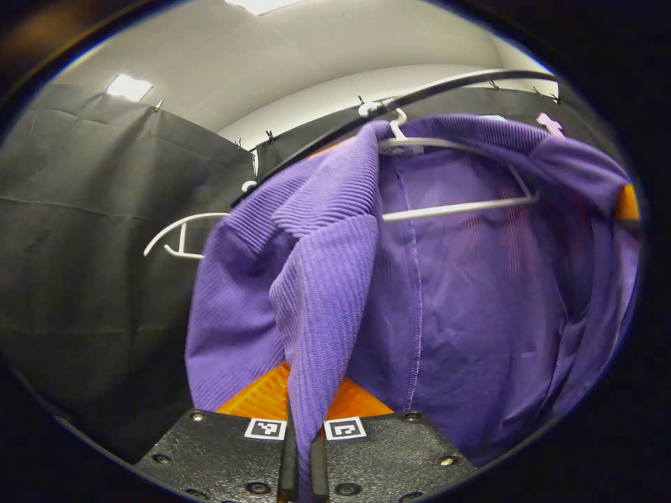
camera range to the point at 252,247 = 16.0 centimeters
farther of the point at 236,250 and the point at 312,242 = the point at 236,250
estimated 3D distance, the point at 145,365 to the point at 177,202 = 62.2 centimeters
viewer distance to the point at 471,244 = 18.0 centimeters
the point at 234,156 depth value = 95.7 centimeters
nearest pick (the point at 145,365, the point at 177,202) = the point at 145,365
